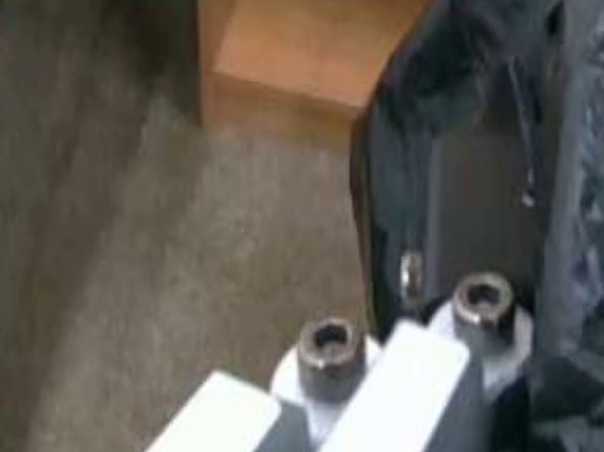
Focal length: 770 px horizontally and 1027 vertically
### So how far away from us is the surface at (431, 451) in this picture?
A: 26.3 centimetres
B: 4.0 centimetres
C: 14.0 centimetres
D: 7.5 centimetres
D

### Quick one: the surface at (88, 396) nearer the lens than the surface at (191, 28)?
A: No
B: Yes
B

### How far does the camera sit from the surface at (111, 241)?
A: 34.1 centimetres
B: 68.8 centimetres
B

### Estimate the real-world distance between the surface at (191, 28) and the surface at (421, 451).
A: 46.5 centimetres
B: 73.6 centimetres
C: 116.6 centimetres
B

### Does the surface at (421, 451) or the surface at (252, 150) sit farther from the camera?
A: the surface at (421, 451)
B: the surface at (252, 150)
B

### What is the depth value of the surface at (274, 130)?
A: 206.2 centimetres
B: 123.1 centimetres
C: 345.3 centimetres
D: 73.5 centimetres
D

